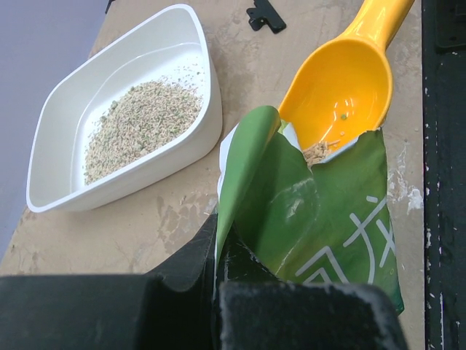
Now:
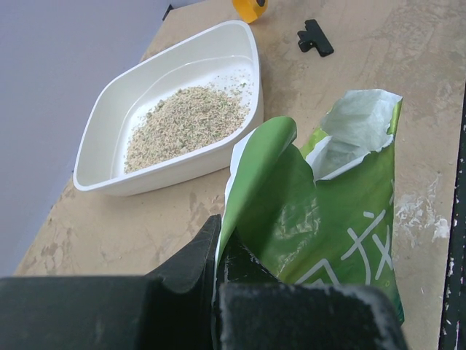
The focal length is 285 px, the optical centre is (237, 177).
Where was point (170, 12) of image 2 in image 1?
[112, 4]
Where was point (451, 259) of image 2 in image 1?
[428, 230]
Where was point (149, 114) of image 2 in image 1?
[103, 118]
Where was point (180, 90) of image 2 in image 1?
[132, 88]
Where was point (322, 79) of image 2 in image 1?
[278, 57]
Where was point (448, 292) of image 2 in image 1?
[428, 264]
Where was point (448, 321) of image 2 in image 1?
[431, 295]
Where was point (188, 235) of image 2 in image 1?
[160, 242]
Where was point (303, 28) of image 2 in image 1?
[252, 5]
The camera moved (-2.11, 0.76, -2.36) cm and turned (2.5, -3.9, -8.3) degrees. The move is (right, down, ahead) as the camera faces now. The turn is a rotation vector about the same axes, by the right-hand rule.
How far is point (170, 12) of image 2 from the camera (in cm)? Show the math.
Same point in image 1: (112, 4)
Lens distortion: small
Without the rotation = (112, 4) rotated by (-2.5, 3.9, 8.3) degrees = (161, 10)
Parallax in x = 161 - 170 = -9 px, too small to triangulate
Estimated depth ≈ 81.3 cm
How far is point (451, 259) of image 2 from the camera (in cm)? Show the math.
Same point in image 1: (428, 230)
Lens distortion: small
Without the rotation = (428, 230) rotated by (-2.5, 3.9, 8.3) degrees = (449, 276)
Parallax in y = 276 - 259 = 17 px
Pixels from centre = 276 - 177 = 99 px
Depth = (focal length × move down - pixels from centre × move ahead) / parallax = (285 × 0.76 - 99 × (-2.36)) / 17 = (216.6 - (-233.64)) / 17 = 450.24 / 17 = 26.5 cm
